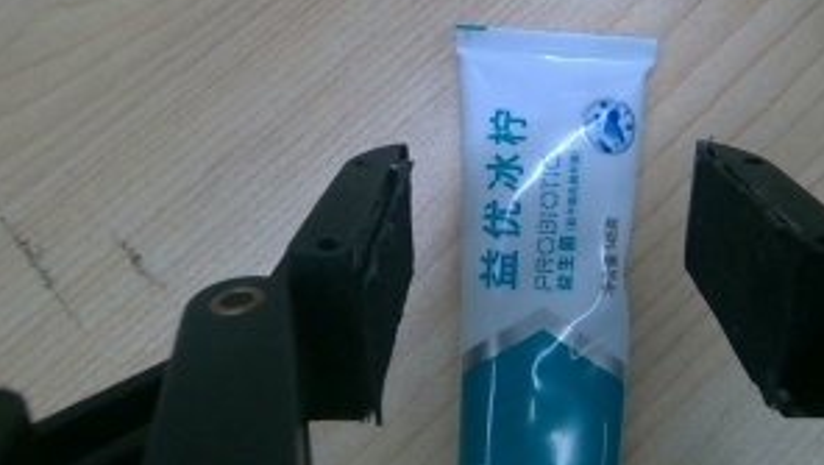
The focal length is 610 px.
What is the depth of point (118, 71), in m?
0.153
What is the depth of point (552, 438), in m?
0.122
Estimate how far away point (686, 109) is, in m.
0.145
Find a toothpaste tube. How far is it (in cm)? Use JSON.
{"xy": [552, 84], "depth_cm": 13.6}
